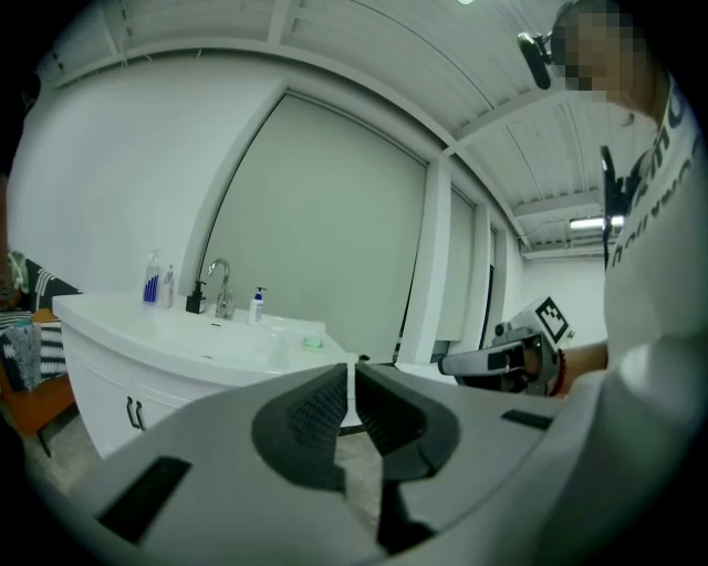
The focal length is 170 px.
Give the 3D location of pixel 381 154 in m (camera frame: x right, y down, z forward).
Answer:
(0.237, -1.119, 1.214)

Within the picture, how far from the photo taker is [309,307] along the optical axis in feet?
3.351

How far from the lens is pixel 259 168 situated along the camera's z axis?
840 millimetres

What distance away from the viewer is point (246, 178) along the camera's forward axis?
0.813 m

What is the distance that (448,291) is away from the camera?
1579 mm

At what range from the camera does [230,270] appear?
0.816 metres

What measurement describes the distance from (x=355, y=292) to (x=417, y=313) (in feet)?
1.817

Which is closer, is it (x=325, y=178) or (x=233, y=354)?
(x=233, y=354)

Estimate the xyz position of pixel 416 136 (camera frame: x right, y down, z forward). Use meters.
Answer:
(0.575, -1.350, 1.175)

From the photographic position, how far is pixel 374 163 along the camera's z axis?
46.81 inches

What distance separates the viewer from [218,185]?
686mm

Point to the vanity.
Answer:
(167,354)

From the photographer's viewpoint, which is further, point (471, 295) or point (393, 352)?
point (471, 295)

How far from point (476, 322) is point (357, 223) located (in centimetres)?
168.8

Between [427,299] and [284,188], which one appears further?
[427,299]

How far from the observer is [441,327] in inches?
61.15

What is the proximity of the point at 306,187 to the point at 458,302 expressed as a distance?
1.817m

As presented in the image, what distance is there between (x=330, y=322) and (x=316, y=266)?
37.3cm
